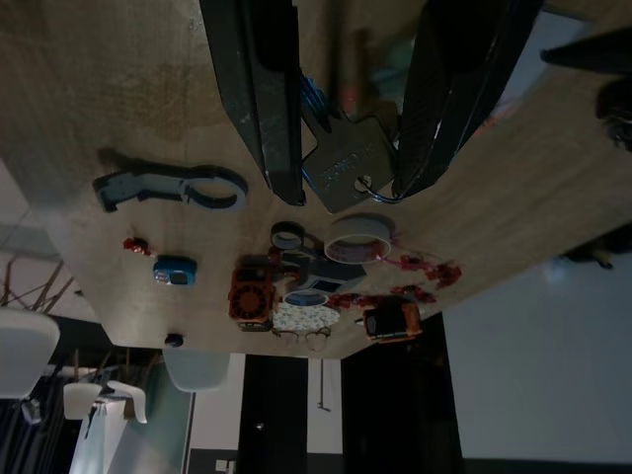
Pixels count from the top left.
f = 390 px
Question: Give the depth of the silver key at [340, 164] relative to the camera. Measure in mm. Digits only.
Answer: 105

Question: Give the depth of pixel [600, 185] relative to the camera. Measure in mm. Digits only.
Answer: 403

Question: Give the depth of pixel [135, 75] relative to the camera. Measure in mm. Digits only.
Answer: 279

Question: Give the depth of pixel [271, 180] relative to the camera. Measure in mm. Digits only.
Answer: 92

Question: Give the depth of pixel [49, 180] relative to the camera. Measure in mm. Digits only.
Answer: 383

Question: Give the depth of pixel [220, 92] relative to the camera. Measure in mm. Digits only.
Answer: 72

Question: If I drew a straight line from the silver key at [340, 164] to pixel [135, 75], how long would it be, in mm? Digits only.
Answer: 242

